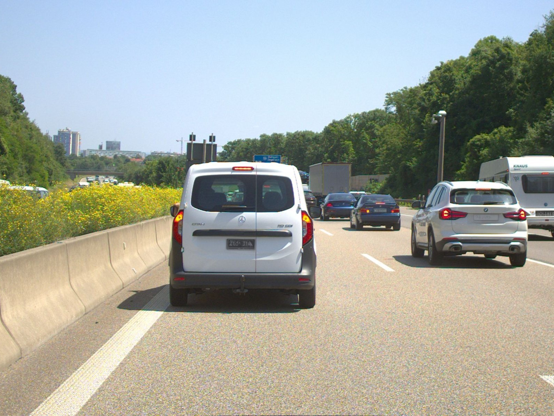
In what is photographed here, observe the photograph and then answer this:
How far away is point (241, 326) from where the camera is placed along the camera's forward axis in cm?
1284

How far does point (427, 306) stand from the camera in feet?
50.2

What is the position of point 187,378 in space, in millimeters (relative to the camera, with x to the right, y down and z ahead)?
(-711, 1338, 9383)

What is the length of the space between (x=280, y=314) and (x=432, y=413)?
616 cm

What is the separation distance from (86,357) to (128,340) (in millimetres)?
1223

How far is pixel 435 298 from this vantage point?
16389 mm

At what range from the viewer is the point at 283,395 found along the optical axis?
8.65 meters

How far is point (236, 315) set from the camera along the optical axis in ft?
45.8

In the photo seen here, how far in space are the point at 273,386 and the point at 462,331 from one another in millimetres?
4092

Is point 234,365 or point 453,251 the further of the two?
point 453,251

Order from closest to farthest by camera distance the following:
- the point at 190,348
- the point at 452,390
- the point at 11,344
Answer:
1. the point at 452,390
2. the point at 11,344
3. the point at 190,348

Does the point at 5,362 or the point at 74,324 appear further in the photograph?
the point at 74,324

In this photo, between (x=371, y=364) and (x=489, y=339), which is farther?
(x=489, y=339)

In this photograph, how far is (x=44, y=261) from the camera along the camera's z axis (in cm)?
1183

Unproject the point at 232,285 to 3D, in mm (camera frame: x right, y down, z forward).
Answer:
(-507, 873, 13476)

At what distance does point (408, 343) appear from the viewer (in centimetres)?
1159

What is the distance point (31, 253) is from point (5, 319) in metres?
1.78

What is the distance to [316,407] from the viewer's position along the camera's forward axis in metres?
8.18

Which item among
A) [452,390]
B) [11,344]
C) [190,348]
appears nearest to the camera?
[452,390]

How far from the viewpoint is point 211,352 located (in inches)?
425

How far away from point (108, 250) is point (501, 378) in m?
7.71

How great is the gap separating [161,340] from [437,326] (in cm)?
319

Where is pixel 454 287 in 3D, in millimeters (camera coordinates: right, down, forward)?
(2748, 1215, 18328)
